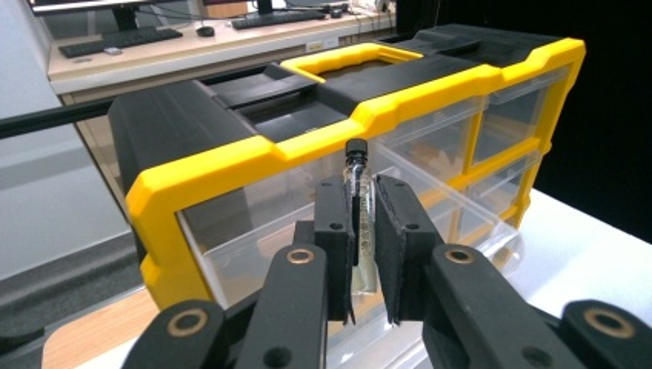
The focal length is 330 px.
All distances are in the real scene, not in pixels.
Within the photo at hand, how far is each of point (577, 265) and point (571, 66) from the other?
0.31 m

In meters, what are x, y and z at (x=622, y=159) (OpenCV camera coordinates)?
(0.890, -0.077, 0.998)

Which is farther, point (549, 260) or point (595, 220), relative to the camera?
point (595, 220)

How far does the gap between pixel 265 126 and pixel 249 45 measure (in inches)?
47.20

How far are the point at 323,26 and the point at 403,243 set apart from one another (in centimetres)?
152.4

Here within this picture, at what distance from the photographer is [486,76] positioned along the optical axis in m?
0.24

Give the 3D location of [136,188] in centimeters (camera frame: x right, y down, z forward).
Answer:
(-8.6, 0.2, 14.9)

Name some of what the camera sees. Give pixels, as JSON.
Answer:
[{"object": "open drawer", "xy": [471, 226]}, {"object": "black cap", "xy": [355, 149]}]

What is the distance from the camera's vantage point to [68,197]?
1.23 m

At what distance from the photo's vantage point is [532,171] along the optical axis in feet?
1.27

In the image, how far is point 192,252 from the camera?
6.60 inches

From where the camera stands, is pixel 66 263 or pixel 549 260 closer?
pixel 549 260

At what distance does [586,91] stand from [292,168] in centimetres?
118.2

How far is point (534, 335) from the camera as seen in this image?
5.1cm

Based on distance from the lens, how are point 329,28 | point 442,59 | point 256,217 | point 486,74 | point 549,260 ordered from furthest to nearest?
point 329,28
point 549,260
point 442,59
point 486,74
point 256,217

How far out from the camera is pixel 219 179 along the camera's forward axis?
15.9 centimetres

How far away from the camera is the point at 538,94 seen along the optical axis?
33.1 cm

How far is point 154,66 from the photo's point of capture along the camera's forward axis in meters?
1.16
